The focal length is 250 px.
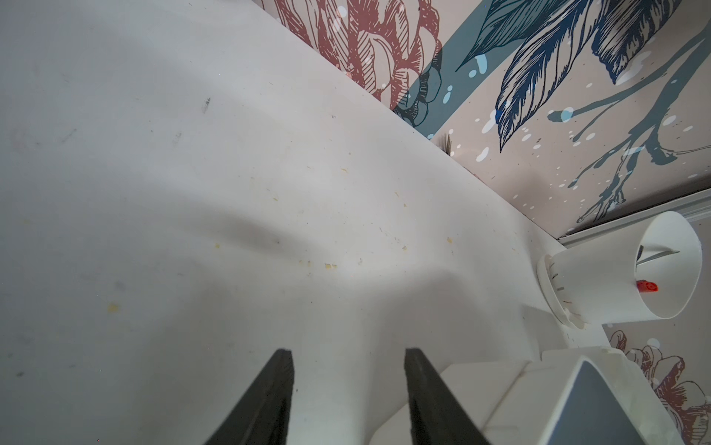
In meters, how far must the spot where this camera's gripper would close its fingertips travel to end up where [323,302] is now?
0.068

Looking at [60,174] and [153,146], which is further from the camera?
[153,146]

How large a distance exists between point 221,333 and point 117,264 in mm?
52

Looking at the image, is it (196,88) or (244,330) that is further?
(196,88)

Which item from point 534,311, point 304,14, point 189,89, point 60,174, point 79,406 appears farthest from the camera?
point 534,311

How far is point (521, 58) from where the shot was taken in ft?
1.106

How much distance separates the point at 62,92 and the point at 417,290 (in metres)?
0.252

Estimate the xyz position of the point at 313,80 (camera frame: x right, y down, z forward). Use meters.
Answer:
(-0.038, -0.130, 0.254)

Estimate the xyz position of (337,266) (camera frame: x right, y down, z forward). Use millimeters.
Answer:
(-10, 33, 179)

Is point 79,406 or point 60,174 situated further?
point 60,174

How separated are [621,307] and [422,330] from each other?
342 millimetres

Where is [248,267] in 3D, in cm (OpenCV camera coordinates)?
(-5.8, 2.6, 14.1)

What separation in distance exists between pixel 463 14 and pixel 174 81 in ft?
1.028

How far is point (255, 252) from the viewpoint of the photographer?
14.6cm

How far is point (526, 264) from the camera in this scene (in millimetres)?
417

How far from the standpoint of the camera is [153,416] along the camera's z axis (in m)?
0.096

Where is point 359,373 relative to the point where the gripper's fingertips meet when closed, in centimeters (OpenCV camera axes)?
(0.5, 4.0, 6.0)

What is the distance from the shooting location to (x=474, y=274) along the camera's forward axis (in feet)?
0.970

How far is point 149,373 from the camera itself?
3.96 inches

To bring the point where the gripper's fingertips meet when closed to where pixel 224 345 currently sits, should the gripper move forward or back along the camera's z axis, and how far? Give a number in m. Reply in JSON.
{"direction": "forward", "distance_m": 0.024}

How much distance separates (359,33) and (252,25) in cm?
12.8

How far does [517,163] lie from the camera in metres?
0.486

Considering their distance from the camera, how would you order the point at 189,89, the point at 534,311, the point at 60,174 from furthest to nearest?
1. the point at 534,311
2. the point at 189,89
3. the point at 60,174

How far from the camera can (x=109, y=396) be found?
9.2 cm

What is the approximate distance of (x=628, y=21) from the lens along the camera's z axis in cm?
30.7

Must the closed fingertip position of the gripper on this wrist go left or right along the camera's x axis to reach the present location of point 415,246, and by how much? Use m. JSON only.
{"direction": "right", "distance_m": 0.063}

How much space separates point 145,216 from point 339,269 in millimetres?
113
